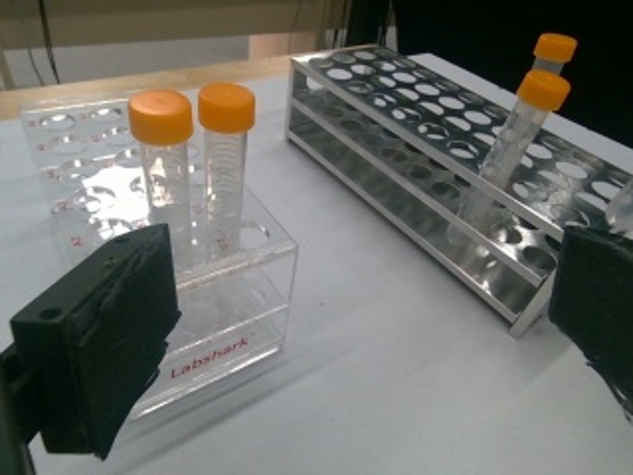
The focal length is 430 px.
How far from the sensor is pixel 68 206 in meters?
0.176

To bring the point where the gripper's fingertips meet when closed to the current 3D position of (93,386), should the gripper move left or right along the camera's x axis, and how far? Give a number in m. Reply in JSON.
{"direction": "left", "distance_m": 0.046}

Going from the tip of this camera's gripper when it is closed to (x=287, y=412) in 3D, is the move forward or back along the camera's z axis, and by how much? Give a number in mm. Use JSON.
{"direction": "forward", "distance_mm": 82}

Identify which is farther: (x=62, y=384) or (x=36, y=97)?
(x=36, y=97)

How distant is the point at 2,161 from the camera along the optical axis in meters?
0.300

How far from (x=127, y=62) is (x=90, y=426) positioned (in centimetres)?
228.5

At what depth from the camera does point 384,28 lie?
149.2cm

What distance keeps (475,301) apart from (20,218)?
284 millimetres

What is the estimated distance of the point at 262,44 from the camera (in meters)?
2.002

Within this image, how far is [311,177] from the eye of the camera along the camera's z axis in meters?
0.339

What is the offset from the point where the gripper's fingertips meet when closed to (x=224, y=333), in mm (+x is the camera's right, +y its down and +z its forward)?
(-50, 35, 73)

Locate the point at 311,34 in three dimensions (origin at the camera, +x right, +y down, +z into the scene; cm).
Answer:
(-1.9, -82.6, 173.6)

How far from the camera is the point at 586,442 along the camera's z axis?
204 millimetres

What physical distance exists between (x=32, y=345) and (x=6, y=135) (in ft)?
1.116

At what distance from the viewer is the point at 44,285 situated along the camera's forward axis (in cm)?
22.7

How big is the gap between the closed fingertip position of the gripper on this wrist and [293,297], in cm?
13.8

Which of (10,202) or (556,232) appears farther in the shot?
(10,202)

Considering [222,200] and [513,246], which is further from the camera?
[513,246]

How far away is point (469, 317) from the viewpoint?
253 millimetres

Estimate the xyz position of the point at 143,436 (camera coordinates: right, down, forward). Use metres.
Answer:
(-0.072, 0.083, 0.178)

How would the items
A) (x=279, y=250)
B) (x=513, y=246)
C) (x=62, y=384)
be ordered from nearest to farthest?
(x=62, y=384) < (x=279, y=250) < (x=513, y=246)

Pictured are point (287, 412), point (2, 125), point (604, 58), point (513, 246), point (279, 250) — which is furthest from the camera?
point (604, 58)

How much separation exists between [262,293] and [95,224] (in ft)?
0.237

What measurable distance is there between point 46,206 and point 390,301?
0.225 metres

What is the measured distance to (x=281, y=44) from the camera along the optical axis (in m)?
1.788

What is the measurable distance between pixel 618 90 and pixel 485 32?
0.394 m

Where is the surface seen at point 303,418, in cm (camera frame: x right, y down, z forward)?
(-0.6, 8.2, 19.4)
